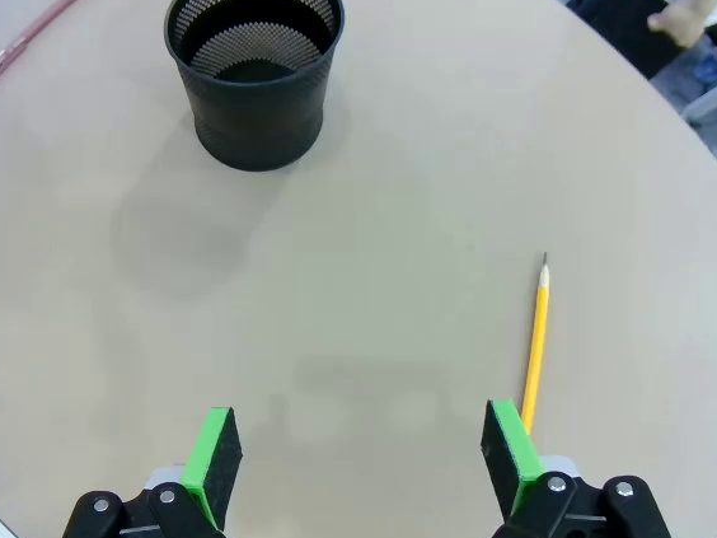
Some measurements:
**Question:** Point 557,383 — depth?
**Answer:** 28.2 cm.

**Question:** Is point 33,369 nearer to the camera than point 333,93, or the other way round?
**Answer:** Point 33,369.

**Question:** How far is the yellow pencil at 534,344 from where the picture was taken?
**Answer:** 27.8 cm.

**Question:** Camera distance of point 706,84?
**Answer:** 161.6 cm.

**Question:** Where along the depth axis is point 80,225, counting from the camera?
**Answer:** 25.0 cm.

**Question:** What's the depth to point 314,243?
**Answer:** 27.2 cm.

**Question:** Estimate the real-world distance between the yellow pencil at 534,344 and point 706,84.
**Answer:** 223.5 cm.

